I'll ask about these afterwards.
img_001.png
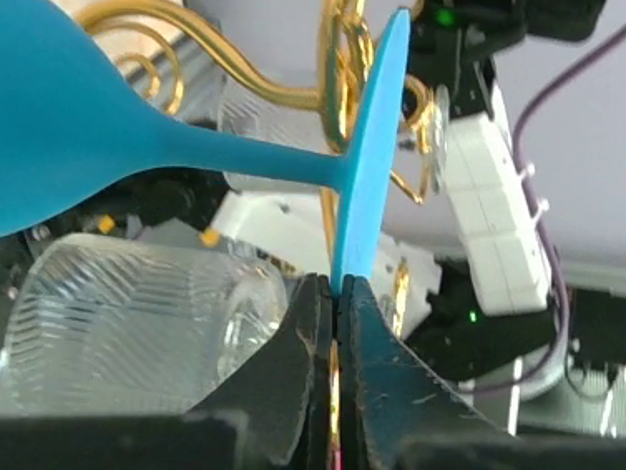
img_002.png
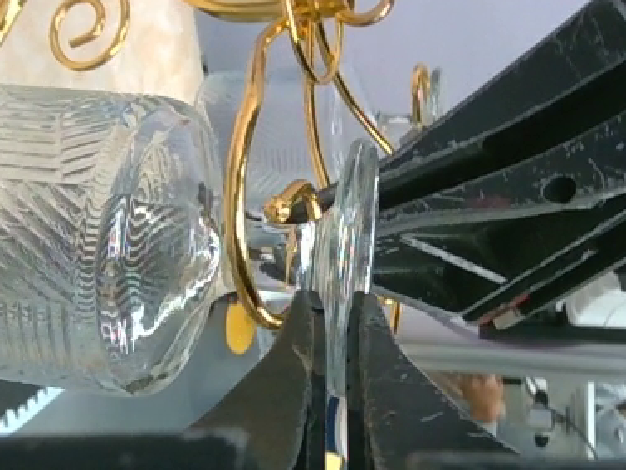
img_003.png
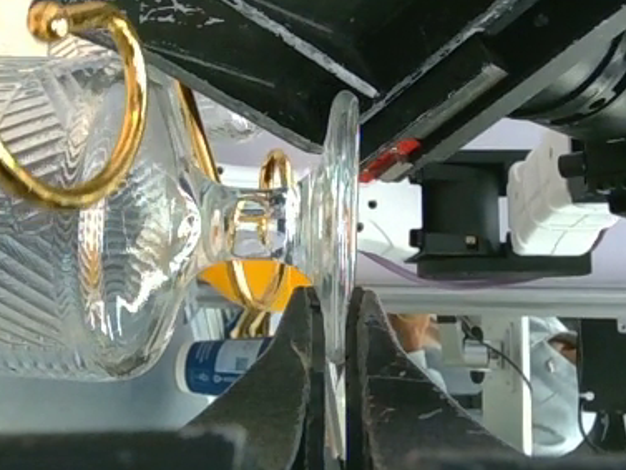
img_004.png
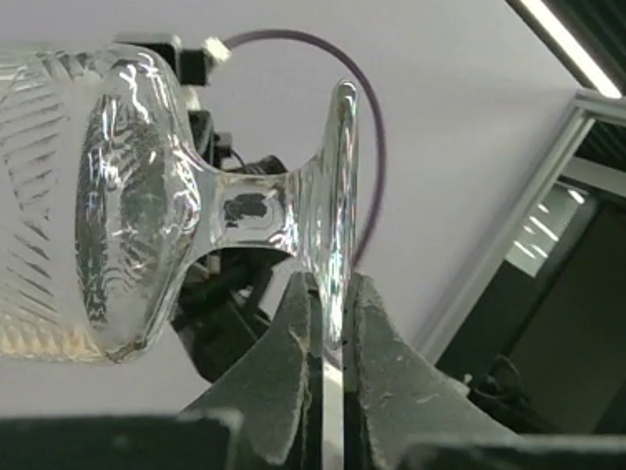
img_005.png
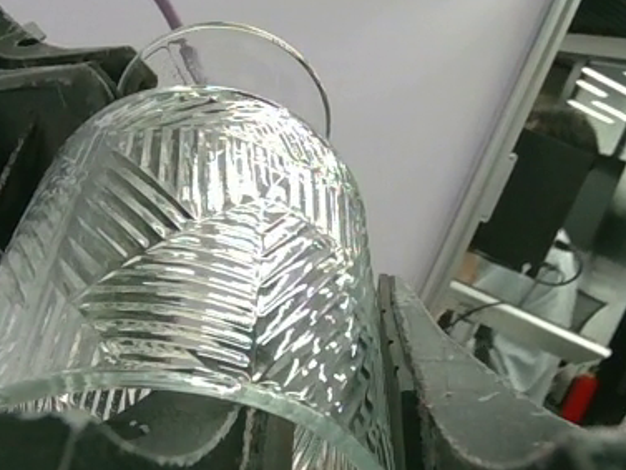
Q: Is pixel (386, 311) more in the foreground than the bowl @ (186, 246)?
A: no
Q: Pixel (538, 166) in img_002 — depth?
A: Estimated at 7.8 in.
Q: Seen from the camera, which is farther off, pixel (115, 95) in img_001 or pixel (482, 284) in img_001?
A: Pixel (482, 284) in img_001, I'd say.
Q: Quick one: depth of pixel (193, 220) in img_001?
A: Pixel (193, 220) in img_001 sits about 23.5 in away.
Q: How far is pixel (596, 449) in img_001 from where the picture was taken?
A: Approximately 1.3 in.
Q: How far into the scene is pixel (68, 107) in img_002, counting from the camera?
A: The depth is 6.0 in.
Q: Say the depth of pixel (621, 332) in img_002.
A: That's 21.9 in.
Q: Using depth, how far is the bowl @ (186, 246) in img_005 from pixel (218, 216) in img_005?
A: About 0.3 in, straight-line.
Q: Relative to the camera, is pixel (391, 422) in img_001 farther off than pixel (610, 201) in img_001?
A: no
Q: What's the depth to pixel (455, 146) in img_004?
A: Somewhere near 36.9 in.
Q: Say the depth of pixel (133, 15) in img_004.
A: It's roughly 28.2 in from the lens.
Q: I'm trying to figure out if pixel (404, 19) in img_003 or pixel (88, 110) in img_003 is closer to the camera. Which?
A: Should be pixel (88, 110) in img_003.
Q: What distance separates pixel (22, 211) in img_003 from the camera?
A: I'd say 4.9 in.
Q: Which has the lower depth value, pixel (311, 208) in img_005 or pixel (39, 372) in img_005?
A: Pixel (39, 372) in img_005.
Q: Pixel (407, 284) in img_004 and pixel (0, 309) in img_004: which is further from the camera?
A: Pixel (407, 284) in img_004 is farther.
